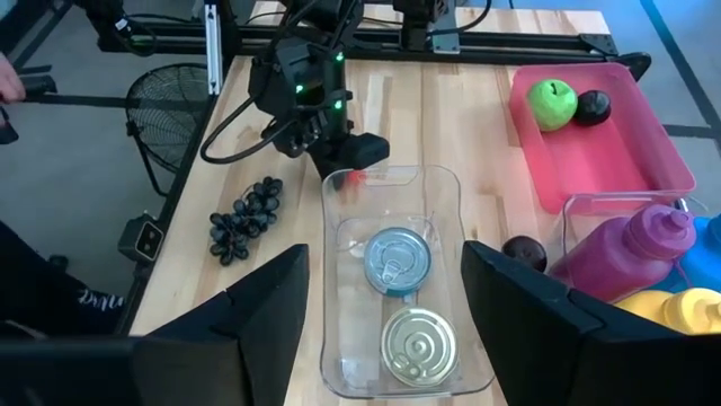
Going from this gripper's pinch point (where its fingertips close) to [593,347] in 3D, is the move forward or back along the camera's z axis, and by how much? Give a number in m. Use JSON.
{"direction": "back", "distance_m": 0.053}

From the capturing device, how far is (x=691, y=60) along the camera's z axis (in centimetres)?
196.2

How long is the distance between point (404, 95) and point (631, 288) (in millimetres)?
458

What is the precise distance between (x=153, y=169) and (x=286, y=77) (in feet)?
4.521

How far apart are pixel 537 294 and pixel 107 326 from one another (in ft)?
4.438

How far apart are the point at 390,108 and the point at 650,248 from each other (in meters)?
0.439

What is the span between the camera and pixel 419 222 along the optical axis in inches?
21.07

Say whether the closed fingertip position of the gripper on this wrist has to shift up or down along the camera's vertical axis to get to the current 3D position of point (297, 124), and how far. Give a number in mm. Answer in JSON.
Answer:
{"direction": "up", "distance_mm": 109}

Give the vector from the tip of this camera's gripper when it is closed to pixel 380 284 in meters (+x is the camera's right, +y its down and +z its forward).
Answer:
(0.016, 0.085, 0.346)

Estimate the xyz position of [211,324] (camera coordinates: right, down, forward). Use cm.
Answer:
(-2.5, 2.1, 6.2)

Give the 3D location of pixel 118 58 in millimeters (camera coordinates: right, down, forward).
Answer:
(-1353, -805, 2039)

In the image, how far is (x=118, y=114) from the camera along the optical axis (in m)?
1.819

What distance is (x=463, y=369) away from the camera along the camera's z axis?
43.4 centimetres

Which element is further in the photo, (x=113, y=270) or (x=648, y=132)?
(x=113, y=270)

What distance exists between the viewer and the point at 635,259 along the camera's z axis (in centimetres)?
34.6

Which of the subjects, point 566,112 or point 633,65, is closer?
point 566,112

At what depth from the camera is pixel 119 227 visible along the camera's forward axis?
1.489m

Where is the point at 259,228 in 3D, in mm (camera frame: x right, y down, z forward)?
(-136, 37, 499)

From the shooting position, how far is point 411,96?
0.669 metres

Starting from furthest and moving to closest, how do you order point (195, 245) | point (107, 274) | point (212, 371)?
1. point (107, 274)
2. point (195, 245)
3. point (212, 371)

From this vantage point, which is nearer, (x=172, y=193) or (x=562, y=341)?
(x=562, y=341)

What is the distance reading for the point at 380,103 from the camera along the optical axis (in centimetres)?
66.1

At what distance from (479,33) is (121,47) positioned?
2.398 feet

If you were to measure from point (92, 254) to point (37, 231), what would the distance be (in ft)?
0.945

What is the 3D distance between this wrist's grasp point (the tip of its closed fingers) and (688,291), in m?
0.322

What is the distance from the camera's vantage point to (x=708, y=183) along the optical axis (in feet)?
5.069

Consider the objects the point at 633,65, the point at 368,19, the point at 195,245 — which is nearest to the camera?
the point at 195,245
